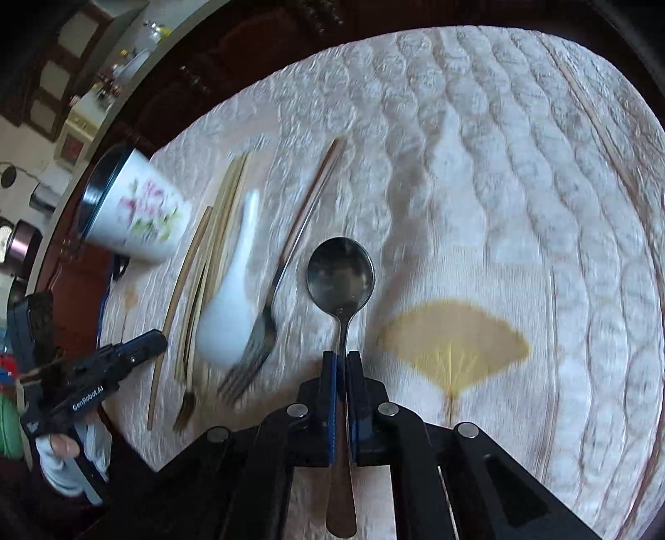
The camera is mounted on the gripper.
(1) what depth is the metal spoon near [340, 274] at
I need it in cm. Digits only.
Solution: 13.6
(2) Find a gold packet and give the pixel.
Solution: No gold packet in view.
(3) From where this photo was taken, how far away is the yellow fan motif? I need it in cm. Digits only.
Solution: 10.5
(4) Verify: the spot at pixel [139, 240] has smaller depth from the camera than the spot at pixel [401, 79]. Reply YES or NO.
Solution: NO.
